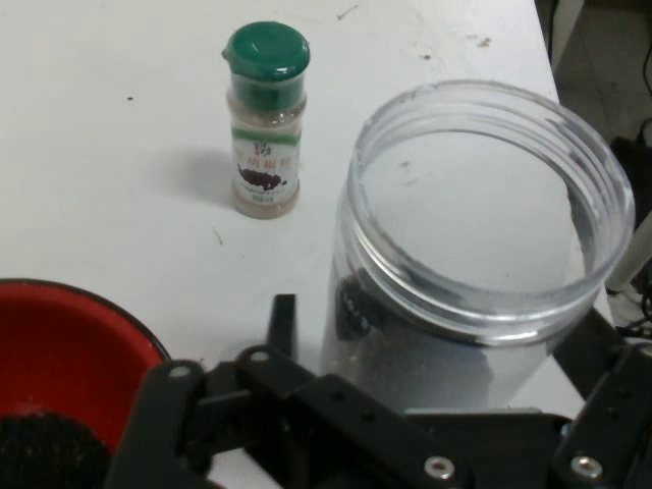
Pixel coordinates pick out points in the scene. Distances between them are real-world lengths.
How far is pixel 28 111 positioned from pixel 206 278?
16.5 centimetres

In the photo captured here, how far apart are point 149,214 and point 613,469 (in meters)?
0.289

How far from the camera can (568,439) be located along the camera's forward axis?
4.02 inches

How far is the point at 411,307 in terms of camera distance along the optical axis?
13.1 centimetres

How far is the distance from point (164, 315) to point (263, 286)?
0.168ft

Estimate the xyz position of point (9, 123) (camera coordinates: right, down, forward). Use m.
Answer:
(-0.189, -0.072, 0.372)

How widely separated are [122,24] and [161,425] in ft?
1.253

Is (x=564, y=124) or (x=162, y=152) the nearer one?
(x=564, y=124)

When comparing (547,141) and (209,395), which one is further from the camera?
(547,141)

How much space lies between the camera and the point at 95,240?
329mm

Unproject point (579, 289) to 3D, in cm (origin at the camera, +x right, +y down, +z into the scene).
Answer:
(5.0, 0.9, 12.2)

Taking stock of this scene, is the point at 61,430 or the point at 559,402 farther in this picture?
the point at 559,402

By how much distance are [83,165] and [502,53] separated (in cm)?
28.9

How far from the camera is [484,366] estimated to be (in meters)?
0.143

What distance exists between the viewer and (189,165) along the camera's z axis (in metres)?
0.362

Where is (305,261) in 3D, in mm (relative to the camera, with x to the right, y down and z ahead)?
(-12, 10, 330)

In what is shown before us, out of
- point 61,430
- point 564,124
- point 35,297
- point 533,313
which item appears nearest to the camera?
point 533,313

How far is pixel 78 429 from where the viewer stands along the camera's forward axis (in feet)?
0.873

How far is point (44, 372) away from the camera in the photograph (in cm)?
26.4

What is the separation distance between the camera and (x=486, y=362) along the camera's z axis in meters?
0.141

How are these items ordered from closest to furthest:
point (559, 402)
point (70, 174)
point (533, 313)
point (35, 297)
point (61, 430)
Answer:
point (533, 313), point (35, 297), point (61, 430), point (559, 402), point (70, 174)

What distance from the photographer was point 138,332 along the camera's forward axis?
0.236m
